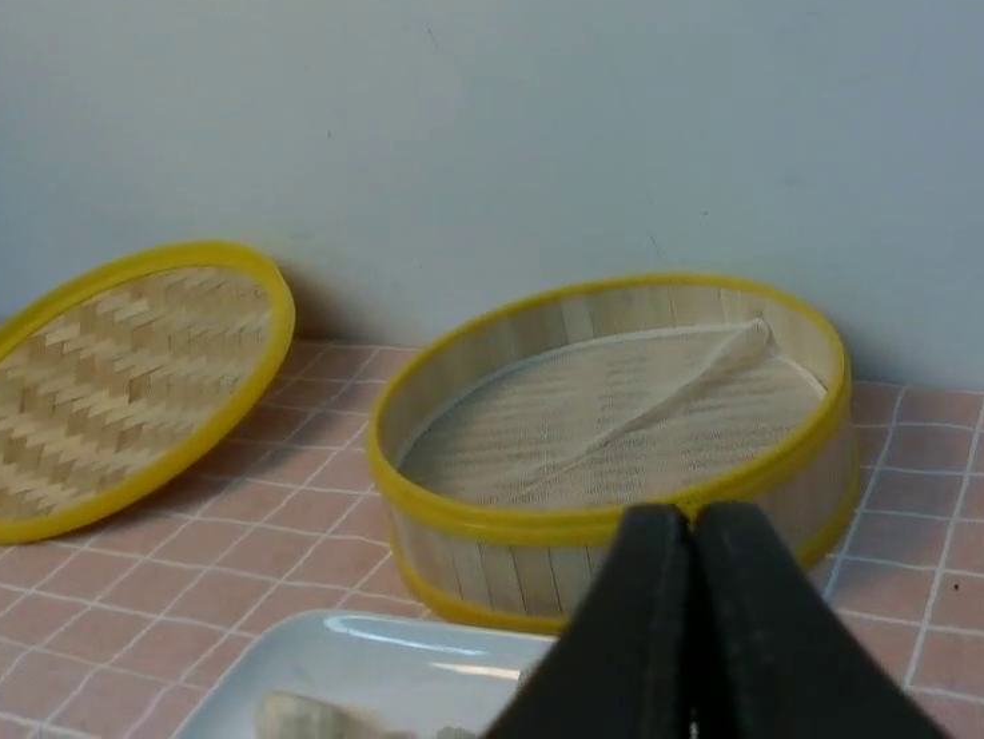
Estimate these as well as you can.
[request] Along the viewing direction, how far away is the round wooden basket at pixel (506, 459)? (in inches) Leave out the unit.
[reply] 26.5
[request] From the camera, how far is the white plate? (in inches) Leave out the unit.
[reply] 21.7
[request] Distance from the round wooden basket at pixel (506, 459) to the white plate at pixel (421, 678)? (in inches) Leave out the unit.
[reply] 5.8
